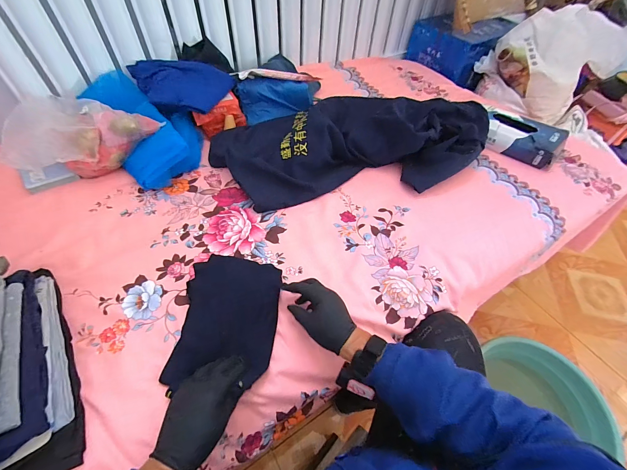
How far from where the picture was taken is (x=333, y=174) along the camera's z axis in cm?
67.5

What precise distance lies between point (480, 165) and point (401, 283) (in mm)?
431

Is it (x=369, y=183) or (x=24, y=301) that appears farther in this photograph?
(x=369, y=183)

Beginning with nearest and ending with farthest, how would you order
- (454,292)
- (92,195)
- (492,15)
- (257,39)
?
1. (454,292)
2. (92,195)
3. (257,39)
4. (492,15)

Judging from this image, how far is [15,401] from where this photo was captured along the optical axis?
353mm

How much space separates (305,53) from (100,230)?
0.876 m

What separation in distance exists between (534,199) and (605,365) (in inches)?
26.38

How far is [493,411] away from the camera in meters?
0.294

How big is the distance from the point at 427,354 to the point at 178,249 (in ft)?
1.502

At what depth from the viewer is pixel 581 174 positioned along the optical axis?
0.718 metres

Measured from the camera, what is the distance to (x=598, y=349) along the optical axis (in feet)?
3.035

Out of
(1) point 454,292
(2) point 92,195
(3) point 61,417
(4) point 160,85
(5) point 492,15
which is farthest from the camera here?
(5) point 492,15

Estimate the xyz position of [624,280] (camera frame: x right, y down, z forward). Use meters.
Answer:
(1.172, 0.170, 1.082)

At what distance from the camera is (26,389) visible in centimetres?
36.8

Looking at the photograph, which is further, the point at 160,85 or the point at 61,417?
the point at 160,85

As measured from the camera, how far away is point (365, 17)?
106.6 centimetres

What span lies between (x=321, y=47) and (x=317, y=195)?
2.365ft

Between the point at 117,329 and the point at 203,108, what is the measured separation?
58.0 cm

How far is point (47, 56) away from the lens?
69.0 cm

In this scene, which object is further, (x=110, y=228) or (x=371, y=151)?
(x=371, y=151)

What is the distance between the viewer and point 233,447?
410mm

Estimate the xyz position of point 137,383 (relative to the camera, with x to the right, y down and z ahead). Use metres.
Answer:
(-0.252, 0.212, 0.411)

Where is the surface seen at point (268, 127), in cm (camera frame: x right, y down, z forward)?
(-11.8, -28.4, 75.7)
